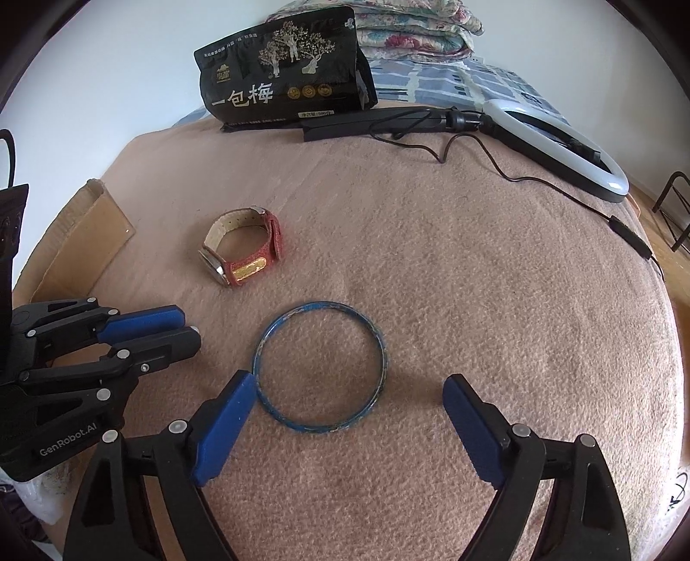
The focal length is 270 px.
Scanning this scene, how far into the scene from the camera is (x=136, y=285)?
0.570 ft

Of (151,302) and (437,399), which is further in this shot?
(151,302)

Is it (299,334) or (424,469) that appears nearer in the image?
(424,469)

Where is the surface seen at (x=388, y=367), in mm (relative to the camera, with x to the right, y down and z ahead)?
(21, 33, 128)

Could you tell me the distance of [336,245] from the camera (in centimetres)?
17.1

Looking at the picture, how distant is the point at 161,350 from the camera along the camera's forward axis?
113 mm

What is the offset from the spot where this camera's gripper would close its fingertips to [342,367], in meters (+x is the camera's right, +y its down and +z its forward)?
(-0.003, -0.002, 0.000)

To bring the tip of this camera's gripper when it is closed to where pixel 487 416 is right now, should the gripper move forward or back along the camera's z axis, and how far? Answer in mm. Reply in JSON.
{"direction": "back", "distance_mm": 55}

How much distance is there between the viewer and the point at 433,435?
10.8cm

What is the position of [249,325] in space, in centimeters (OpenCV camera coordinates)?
(-5.7, 1.5, 14.7)

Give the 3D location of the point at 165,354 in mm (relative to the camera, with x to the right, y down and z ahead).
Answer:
(-96, 29, 115)

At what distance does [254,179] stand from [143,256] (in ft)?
0.425

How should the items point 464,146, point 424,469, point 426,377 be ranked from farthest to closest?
point 464,146 → point 426,377 → point 424,469

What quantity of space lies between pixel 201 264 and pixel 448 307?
0.171m

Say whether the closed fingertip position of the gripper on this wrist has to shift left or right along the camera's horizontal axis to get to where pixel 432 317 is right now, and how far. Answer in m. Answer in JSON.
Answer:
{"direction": "right", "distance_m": 0.045}

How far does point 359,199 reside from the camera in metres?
0.195

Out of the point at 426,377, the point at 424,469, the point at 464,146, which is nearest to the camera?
the point at 424,469

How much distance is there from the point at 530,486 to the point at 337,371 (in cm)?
10.1

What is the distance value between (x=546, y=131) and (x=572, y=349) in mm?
431

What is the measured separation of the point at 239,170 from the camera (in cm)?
23.9

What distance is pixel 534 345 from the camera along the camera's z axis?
12.3 cm

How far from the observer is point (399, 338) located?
0.135 metres

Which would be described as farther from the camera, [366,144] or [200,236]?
[366,144]

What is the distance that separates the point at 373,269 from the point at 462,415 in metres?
0.098

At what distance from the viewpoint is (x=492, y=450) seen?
62mm

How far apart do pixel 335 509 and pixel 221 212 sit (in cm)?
22.9

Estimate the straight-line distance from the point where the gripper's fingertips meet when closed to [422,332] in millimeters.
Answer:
44
